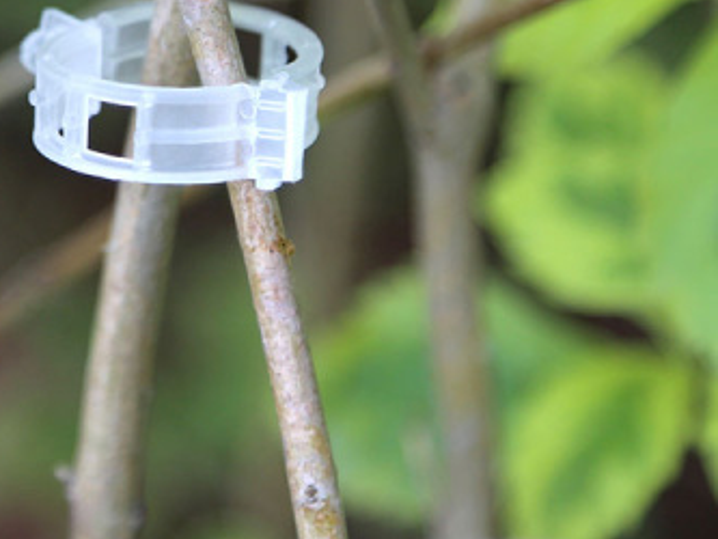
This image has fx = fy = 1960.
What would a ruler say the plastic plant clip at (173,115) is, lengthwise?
2.3 centimetres
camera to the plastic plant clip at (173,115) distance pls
15.5 centimetres
